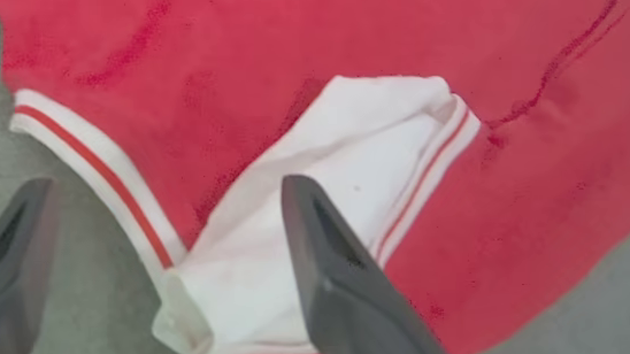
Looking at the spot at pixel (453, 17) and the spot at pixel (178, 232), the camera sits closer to the spot at pixel (178, 232).
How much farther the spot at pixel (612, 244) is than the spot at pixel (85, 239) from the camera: 11.8 centimetres.
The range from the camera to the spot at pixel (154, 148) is 18.7 centimetres.
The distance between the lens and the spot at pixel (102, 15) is 18.5 centimetres.
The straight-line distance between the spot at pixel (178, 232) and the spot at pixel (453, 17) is 17.1 centimetres.
